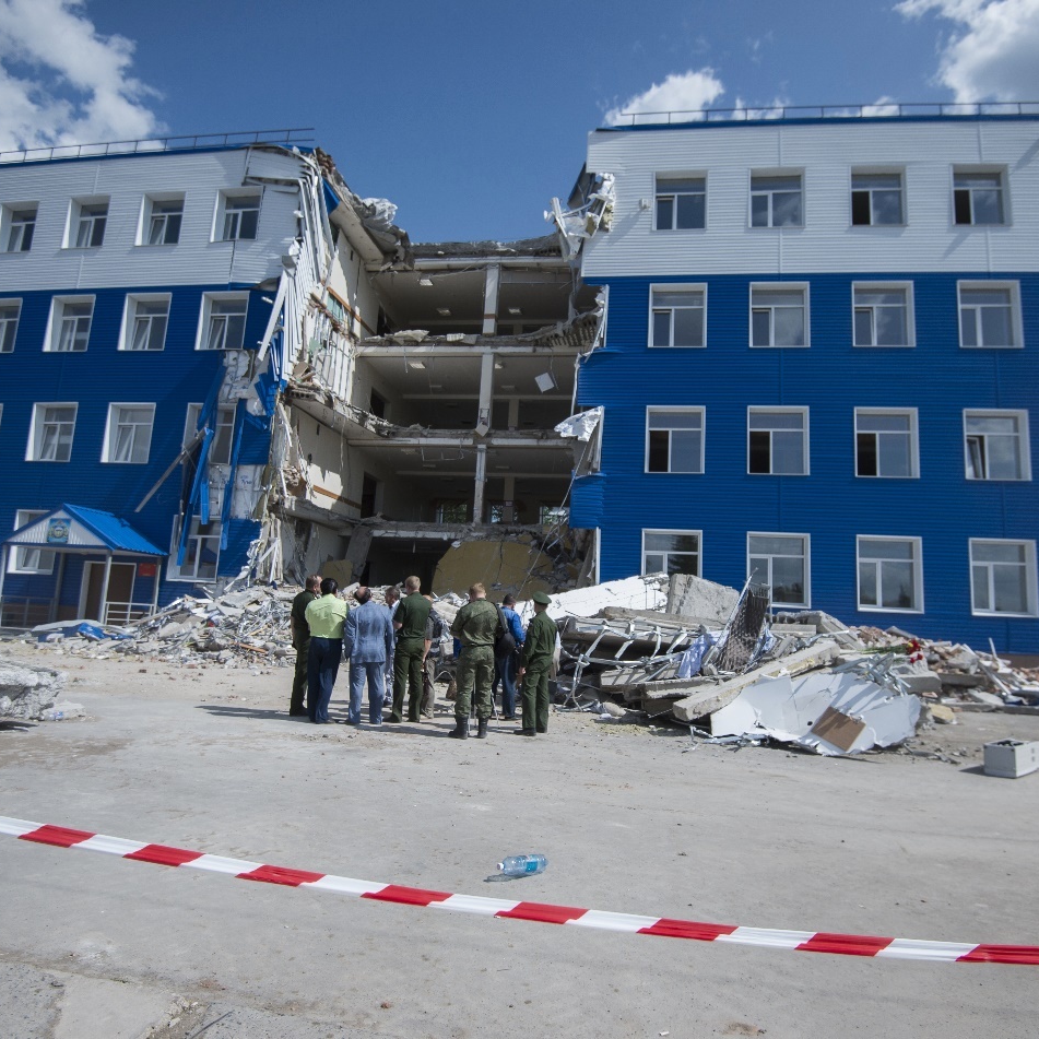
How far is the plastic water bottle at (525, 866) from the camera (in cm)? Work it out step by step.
Edge pixels: (498, 867), (547, 862)
Real size ≈ 29.2 cm
Size in pixels = √((547 − 498)² + (867 − 862)²) = 49 px
Focal length ≈ 780 px
Depth = focal length × real size / size in pixels = 780 × 29.2 / 49 = 464.8 cm
